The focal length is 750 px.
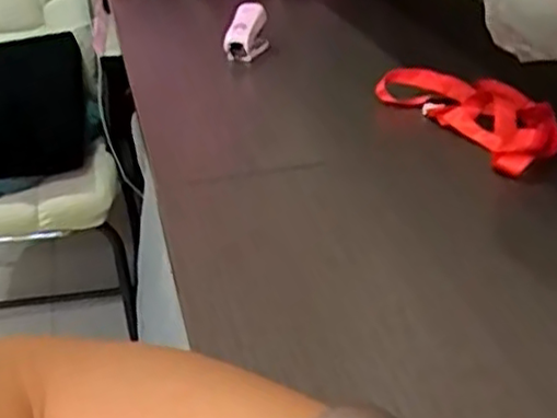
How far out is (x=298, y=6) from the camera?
3.309 ft

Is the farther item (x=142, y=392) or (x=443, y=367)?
(x=443, y=367)

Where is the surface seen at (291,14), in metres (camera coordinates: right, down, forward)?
(0.017, -0.258, 0.996)

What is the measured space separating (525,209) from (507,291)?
0.090 meters

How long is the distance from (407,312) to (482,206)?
0.406 feet

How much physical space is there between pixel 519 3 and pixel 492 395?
157 mm

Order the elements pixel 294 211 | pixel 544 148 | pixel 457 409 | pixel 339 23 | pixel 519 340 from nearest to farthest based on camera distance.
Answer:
pixel 457 409 → pixel 519 340 → pixel 544 148 → pixel 294 211 → pixel 339 23

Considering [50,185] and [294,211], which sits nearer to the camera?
[294,211]

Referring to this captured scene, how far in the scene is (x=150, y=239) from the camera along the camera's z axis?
139.4 centimetres

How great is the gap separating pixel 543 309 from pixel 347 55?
0.758m

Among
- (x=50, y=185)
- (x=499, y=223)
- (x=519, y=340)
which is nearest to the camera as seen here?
(x=519, y=340)

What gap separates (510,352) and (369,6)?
0.768 meters

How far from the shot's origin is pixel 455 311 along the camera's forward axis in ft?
1.185

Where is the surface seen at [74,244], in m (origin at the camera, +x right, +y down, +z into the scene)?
(-0.588, 0.103, 2.176)

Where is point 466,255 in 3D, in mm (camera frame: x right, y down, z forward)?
(102, 25, 405)

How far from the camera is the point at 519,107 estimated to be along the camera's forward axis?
0.536m

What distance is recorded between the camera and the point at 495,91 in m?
0.541

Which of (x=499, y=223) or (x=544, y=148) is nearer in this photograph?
(x=499, y=223)

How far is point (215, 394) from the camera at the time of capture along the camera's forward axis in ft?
0.803

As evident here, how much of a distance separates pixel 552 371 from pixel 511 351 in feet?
0.063

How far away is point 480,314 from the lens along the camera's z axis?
355 mm

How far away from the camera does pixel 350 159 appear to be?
0.704m

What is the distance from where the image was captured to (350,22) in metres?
1.022
